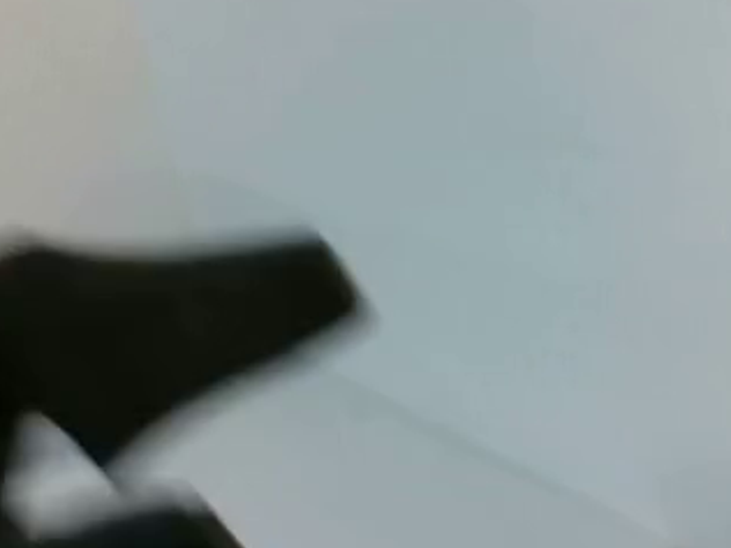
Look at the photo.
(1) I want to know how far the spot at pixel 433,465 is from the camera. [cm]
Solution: Estimated at 102.0 centimetres.
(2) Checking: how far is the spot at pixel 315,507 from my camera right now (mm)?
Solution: That's 1009 millimetres.
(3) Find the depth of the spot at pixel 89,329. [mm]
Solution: Estimated at 253 millimetres.
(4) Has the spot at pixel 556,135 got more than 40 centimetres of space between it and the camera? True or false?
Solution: True
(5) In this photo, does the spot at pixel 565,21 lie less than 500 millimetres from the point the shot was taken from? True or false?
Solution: False
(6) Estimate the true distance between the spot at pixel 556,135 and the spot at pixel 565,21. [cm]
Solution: I'd say 7.1 centimetres.
